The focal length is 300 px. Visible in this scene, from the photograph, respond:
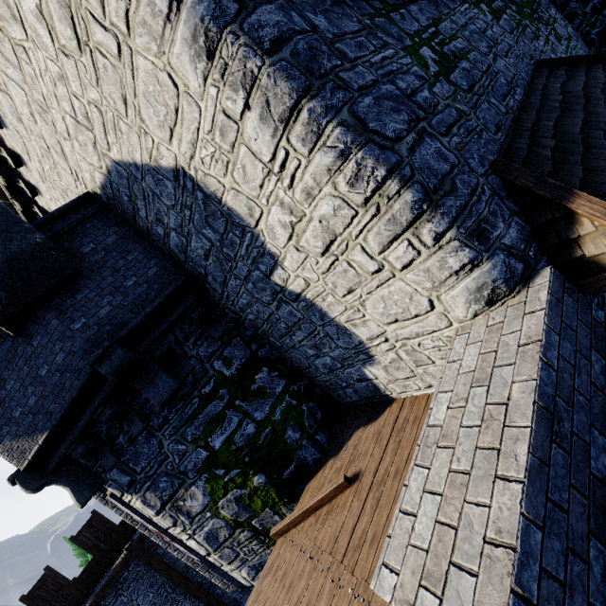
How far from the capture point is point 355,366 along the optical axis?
5.42 metres

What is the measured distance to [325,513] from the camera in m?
4.90

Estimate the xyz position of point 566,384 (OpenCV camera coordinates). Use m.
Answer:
(2.02, 0.63, 2.32)

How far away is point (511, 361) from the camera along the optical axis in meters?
2.52

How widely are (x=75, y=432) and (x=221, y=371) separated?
278 cm

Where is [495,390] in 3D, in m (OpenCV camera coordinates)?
(1.56, 0.71, 2.45)

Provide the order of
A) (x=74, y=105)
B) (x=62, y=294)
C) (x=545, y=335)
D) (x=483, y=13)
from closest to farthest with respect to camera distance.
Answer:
(x=545, y=335), (x=74, y=105), (x=62, y=294), (x=483, y=13)

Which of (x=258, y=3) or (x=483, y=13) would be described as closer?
(x=258, y=3)

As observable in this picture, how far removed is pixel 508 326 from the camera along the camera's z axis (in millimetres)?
2826

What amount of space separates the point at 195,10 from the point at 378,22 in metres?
2.21

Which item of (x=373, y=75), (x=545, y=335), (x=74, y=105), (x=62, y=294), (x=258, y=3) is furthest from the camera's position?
(x=62, y=294)

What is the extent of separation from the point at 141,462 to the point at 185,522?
5.33 feet

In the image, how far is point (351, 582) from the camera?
3582 mm

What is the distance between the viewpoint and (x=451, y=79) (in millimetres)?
3859

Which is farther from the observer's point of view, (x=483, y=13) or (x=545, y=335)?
(x=483, y=13)

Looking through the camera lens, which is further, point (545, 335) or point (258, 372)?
point (258, 372)

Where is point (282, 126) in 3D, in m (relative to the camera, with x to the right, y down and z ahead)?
(-0.20, -1.70, 2.92)

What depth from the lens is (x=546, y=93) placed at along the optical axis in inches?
186

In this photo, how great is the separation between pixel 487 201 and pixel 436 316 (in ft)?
4.31

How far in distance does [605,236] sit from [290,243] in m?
3.17

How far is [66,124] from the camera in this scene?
4723mm

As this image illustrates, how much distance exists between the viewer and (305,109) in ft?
9.13

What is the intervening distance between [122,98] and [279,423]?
5.89m
